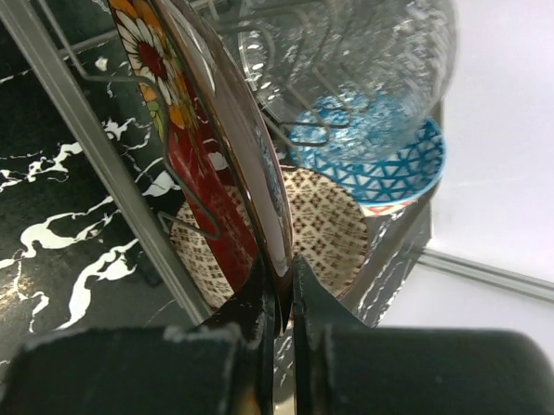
How much further from the camera does the spot at pixel [540, 234] appear to be than the spot at pixel [217, 8]? Tell me briefly.
Answer:
Roughly 319 mm farther from the camera.
How far does the camera sit from the spot at pixel [34, 254]? Answer in a sentence.
Answer:
That's 199 mm.
Tell me: the spot at pixel [481, 87] or the spot at pixel [212, 280], which is nearer the camera? Answer in a sentence.
Answer:
The spot at pixel [212, 280] is closest.
